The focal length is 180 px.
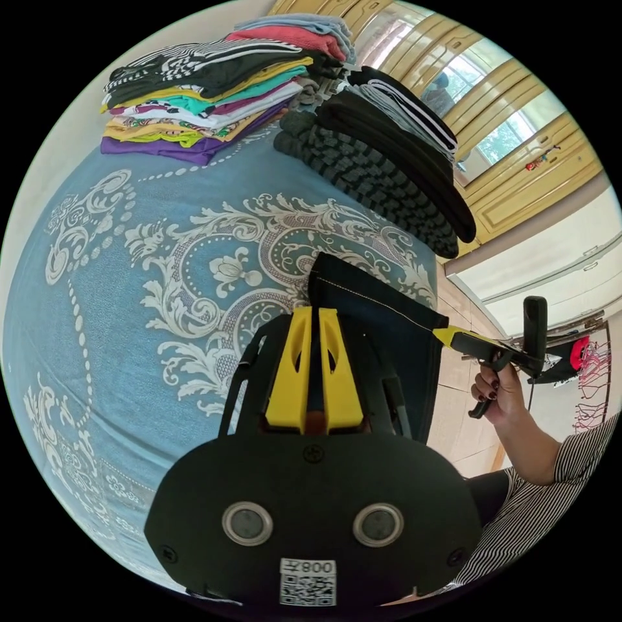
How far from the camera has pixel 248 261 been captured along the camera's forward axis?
0.245m

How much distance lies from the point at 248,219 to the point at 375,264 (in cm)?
23.6

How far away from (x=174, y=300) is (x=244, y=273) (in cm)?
10.5

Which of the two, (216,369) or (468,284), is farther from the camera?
(468,284)

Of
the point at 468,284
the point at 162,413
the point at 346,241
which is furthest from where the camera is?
the point at 468,284

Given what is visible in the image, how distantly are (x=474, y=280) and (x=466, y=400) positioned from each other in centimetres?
128.8

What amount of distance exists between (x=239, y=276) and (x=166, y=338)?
0.130 metres

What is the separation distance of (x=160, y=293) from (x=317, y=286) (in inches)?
9.04

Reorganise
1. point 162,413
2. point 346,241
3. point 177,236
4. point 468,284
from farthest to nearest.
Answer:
point 468,284 > point 346,241 > point 177,236 > point 162,413

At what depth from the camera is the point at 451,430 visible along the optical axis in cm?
126.9

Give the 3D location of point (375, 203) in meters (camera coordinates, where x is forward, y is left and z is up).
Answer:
(0.347, -0.137, 0.253)

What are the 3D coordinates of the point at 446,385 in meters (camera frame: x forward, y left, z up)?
(1.308, -1.192, -0.614)

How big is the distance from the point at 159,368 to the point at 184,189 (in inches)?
12.01

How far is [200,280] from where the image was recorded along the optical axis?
21.7 cm

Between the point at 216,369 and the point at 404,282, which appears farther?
the point at 404,282

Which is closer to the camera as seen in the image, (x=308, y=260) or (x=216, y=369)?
(x=216, y=369)

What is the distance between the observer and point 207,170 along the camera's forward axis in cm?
25.2

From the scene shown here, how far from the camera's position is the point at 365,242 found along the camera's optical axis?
32.5cm

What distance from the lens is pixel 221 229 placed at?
24.0 centimetres

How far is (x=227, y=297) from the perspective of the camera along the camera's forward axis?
0.226m

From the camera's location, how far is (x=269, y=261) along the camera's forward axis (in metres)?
0.256

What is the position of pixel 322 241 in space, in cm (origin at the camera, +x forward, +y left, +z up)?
(29.2, -1.4, 12.7)

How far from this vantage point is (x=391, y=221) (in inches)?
14.57
